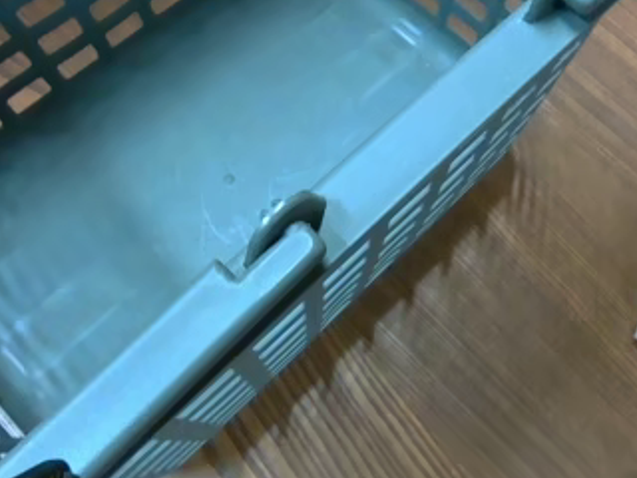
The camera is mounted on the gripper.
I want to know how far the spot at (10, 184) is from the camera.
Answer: 16.9 inches
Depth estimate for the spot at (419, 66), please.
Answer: 17.8 inches
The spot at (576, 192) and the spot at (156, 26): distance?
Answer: 12.2 inches
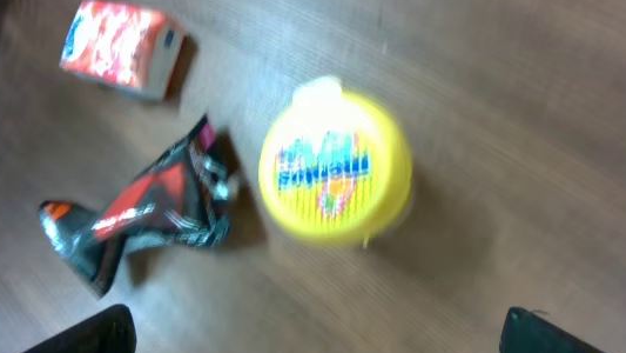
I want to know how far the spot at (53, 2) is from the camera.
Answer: 12.4 inches
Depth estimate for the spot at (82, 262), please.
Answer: 9.3 inches
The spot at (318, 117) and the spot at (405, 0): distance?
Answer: 5.3 inches
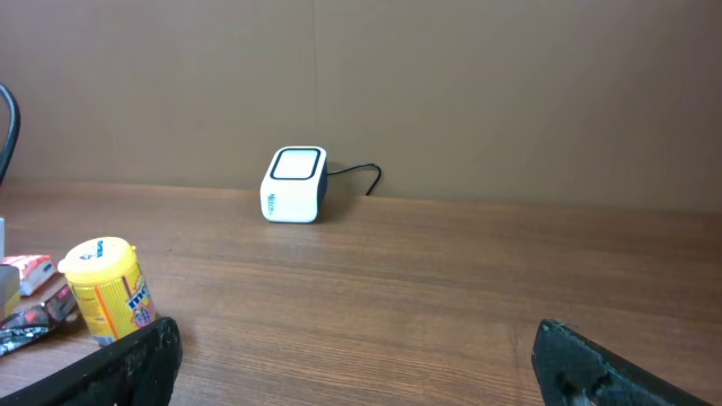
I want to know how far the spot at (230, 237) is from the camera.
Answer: 21.1 inches
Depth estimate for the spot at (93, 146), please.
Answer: 29.7 inches
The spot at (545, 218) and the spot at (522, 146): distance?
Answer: 4.7 inches
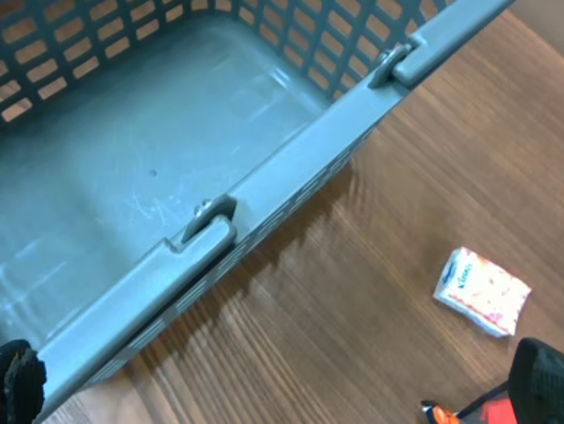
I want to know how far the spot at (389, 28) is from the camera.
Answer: 14.4 inches
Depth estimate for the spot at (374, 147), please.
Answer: 19.6 inches
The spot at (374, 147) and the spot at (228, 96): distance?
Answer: 6.4 inches
